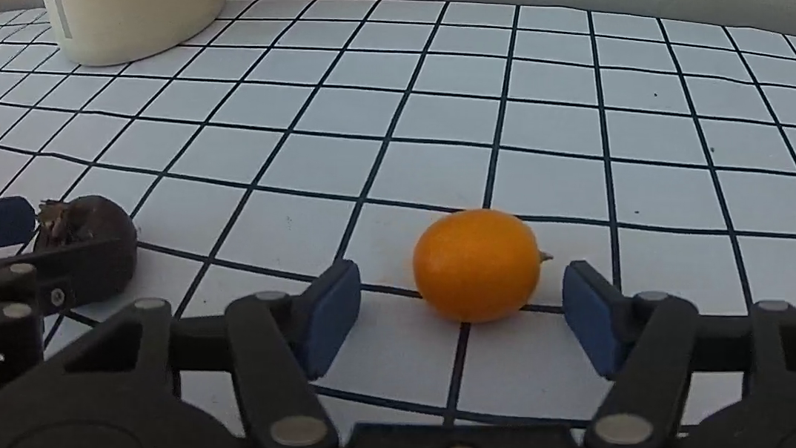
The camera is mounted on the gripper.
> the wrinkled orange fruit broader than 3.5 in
No
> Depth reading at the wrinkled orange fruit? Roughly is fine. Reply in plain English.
That's 6 in.
